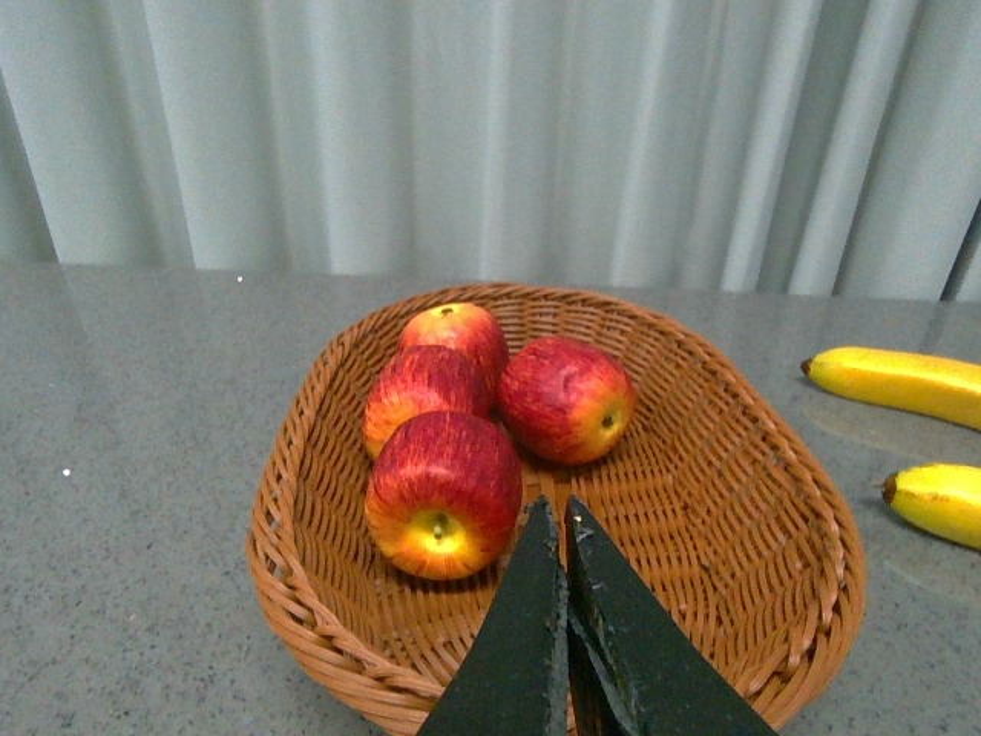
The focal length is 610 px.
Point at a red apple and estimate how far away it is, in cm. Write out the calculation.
Pixel: (426, 376)
Endpoints: (365, 412), (480, 370)
Span in pixels = √((480 − 365)² + (412 − 370)²) = 122 px
Real span ≈ 6.4 cm
Depth = focal length × real span ÷ span in pixels = 610 × 6.4 ÷ 122 = 32.0 cm
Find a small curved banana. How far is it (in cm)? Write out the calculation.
Pixel: (938, 387)
Endpoints: (888, 404), (901, 352)
Span in pixels = √((901 − 888)² + (404 − 352)²) = 54 px
Real span ≈ 3.9 cm
Depth = focal length × real span ÷ span in pixels = 610 × 3.9 ÷ 54 = 44.1 cm
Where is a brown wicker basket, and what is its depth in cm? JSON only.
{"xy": [713, 497], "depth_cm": 30.5}
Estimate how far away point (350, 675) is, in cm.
17.1
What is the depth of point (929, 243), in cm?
61.8
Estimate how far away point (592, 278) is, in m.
0.68
